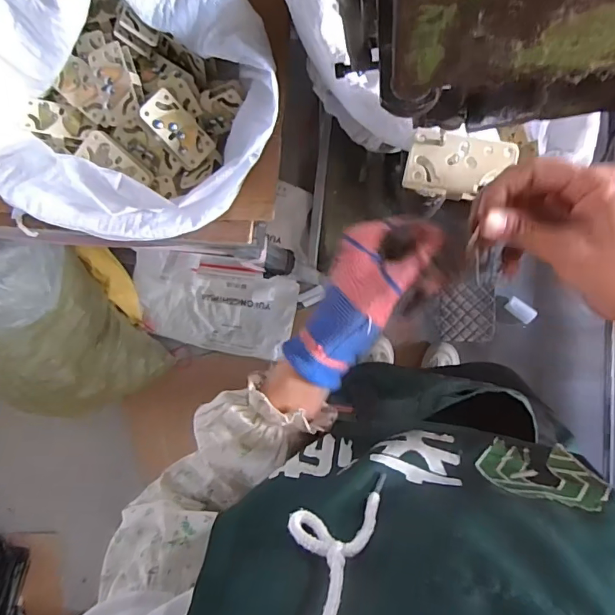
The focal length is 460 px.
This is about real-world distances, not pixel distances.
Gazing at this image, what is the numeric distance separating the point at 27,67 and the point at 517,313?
4.001 ft

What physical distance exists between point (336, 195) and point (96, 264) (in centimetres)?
71.0

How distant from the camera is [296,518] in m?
0.240

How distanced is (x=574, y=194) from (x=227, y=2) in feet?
1.290

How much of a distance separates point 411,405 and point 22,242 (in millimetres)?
886

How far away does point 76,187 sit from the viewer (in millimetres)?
453

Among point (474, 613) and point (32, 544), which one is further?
point (32, 544)

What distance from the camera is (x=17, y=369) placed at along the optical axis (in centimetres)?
118.3

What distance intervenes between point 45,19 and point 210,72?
0.167 metres

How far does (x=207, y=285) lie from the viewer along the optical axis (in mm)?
1446

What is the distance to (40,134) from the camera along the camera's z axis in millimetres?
517

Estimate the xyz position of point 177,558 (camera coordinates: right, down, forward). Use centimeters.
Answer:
(-8.6, 16.5, 30.3)

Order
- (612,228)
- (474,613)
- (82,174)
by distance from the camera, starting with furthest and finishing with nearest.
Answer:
(82,174) → (612,228) → (474,613)

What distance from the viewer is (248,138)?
0.454 m

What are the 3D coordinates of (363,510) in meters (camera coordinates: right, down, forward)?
(0.031, 0.112, 0.253)

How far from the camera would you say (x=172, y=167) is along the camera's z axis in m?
0.530

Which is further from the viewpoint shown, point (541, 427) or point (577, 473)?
point (541, 427)

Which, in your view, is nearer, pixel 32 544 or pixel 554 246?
pixel 554 246

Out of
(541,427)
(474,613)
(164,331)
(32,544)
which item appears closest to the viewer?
(474,613)

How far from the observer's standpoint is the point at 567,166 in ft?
0.902

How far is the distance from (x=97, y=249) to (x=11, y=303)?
0.995 feet

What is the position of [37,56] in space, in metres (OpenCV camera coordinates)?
(-0.281, -0.261, 0.480)

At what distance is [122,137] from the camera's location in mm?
529
